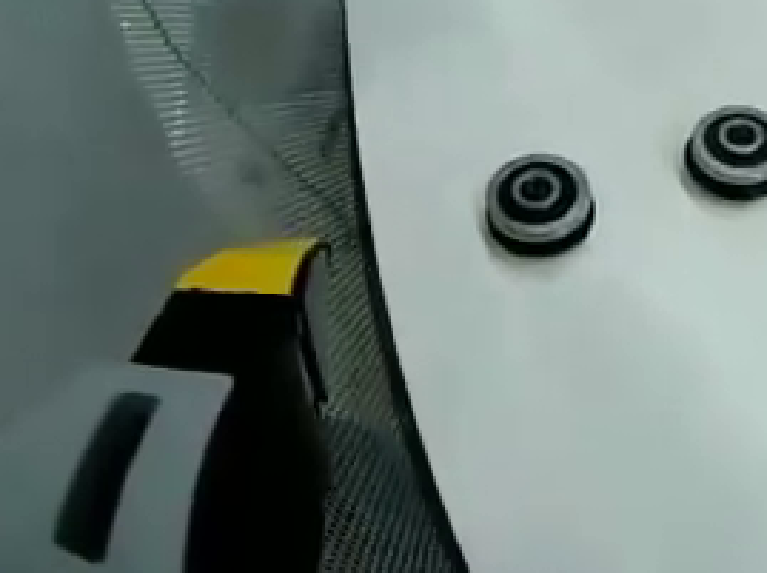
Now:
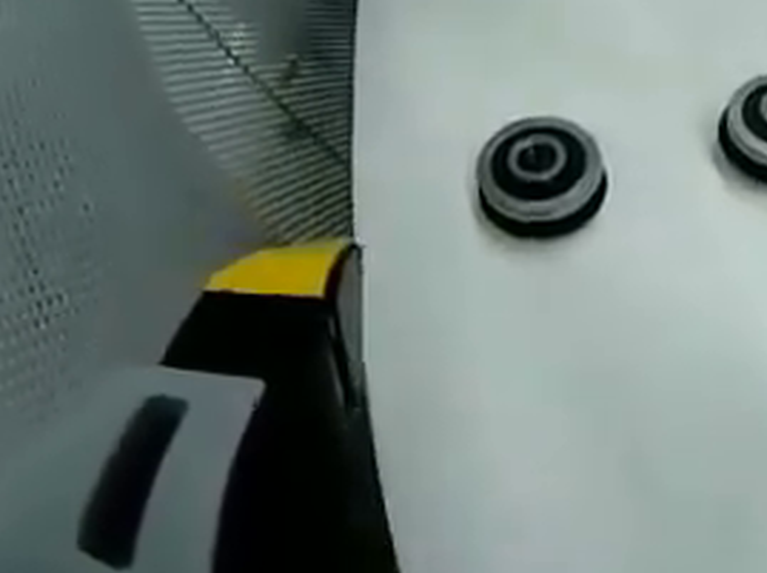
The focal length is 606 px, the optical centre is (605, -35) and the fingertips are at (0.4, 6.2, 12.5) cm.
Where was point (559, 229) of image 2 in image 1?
[557, 247]
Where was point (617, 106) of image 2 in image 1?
[592, 138]
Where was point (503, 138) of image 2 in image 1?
[506, 173]
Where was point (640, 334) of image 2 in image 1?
[635, 331]
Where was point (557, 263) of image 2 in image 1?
[559, 279]
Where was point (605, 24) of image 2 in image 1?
[575, 66]
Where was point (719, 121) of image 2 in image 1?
[685, 147]
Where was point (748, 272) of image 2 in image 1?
[719, 273]
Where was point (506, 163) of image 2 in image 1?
[510, 194]
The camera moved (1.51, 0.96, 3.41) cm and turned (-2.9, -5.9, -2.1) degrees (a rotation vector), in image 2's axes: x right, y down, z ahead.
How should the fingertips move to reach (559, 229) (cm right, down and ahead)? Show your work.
Same point in image 1: (557, 247)
Lens distortion: noticeable, but triangulation still works here
Without the rotation = (557, 247) rotated by (2.9, 5.9, 2.1) degrees = (610, 209)
Parallax in x = 610 - 559 = 51 px
Pixels from centre = 610 - 605 = 5 px
Depth = (focal length × move right - pixels from centre × move ahead) / parallax = (606 × 1.51 - 5 × 3.41) / 51 = (915.06 - 17.05) / 51 = 898.01 / 51 = 17.6 cm
Right of the camera ≈ -1.4 cm
Down from the camera ≈ 8.3 cm
Offset = (right, down, depth) - fingertips = (-1.4, 8.3, 17.6) - (0.4, 6.2, 12.5) = (-1.8, 2.1, 5.1) cm
Would the fingertips close on that exact spot? no
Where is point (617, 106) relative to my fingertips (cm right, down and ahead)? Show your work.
Same point in image 1: (592, 138)
Lens distortion: small
Without the rotation = (592, 138) rotated by (2.9, 5.9, 2.1) degrees = (649, 106)
Parallax in x = 649 - 617 = 32 px
Pixels from centre = 649 - 605 = 44 px
Depth = (focal length × move right - pixels from centre × move ahead) / parallax = (606 × 1.51 - 44 × 3.41) / 32 = (915.06 - 150.04) / 32 = 765.02 / 32 = 23.9 cm
Right of the camera = (x - centre x) × depth / focal length = (617 - 605) × 23.9 / 606 = 0.5 cm
Down from the camera = (y - centre y) × depth / focal length = (106 - (-35)) × 23.9 / 606 = 5.6 cm
Offset = (right, down, depth) - fingertips = (0.5, 5.6, 23.9) - (0.4, 6.2, 12.5) = (0.1, -0.6, 11.4) cm
Would the fingertips close on that exact spot? no
